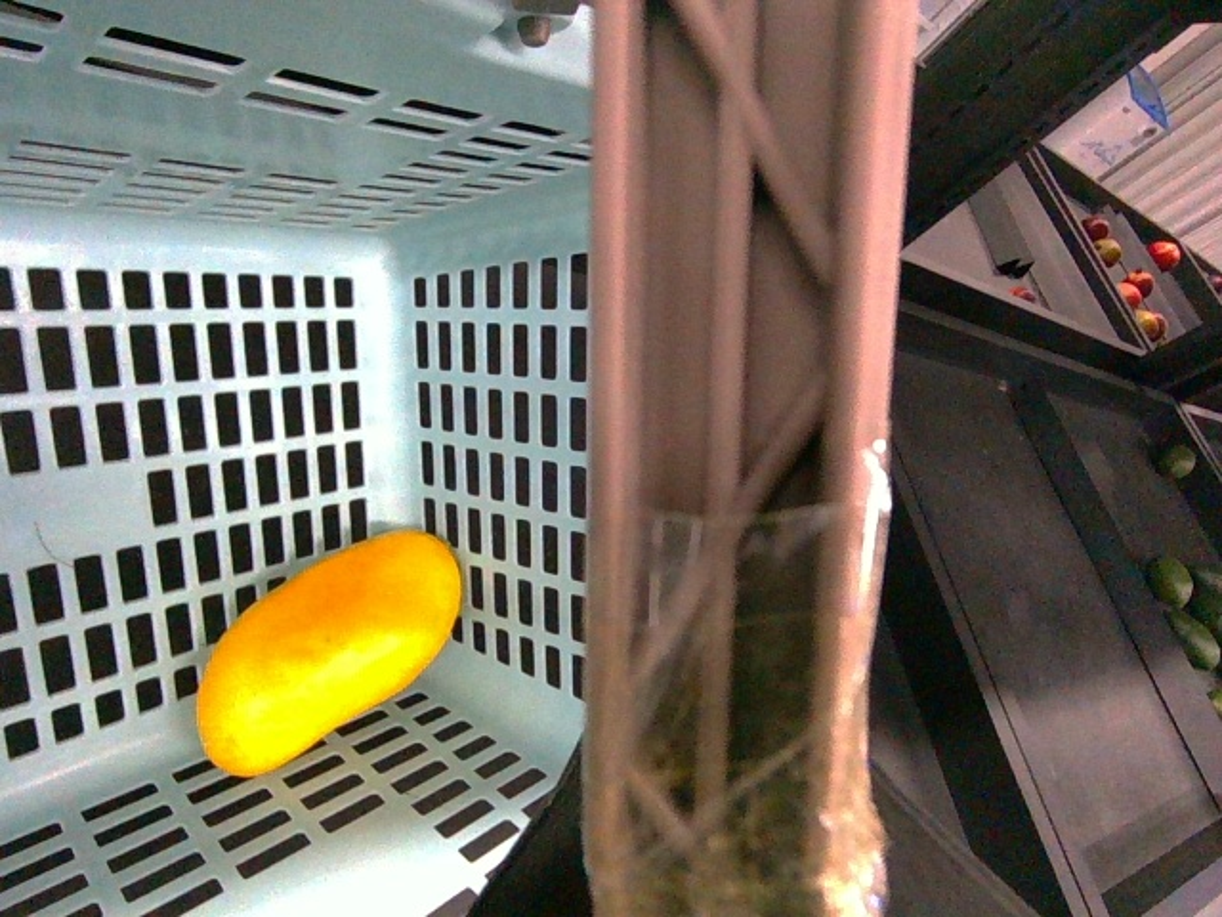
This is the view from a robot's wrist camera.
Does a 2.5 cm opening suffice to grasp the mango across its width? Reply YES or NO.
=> NO
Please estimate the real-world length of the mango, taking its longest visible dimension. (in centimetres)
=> 11.4 cm or so.
